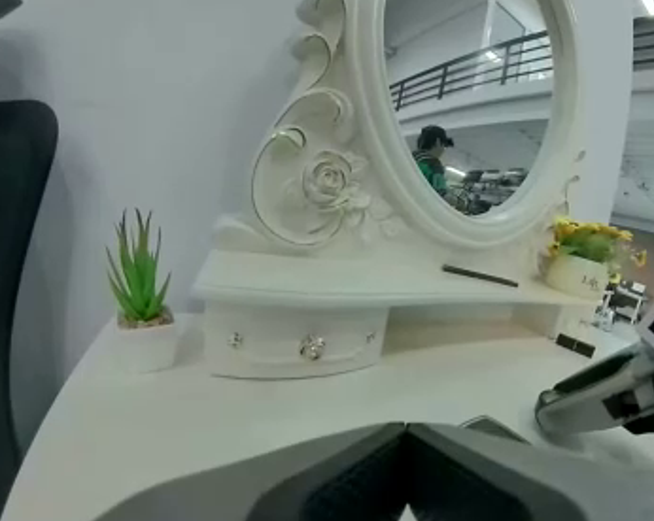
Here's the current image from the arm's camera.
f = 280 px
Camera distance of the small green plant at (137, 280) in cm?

23.3 cm

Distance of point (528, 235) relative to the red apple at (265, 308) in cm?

not in this picture

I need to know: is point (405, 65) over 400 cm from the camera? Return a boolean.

true

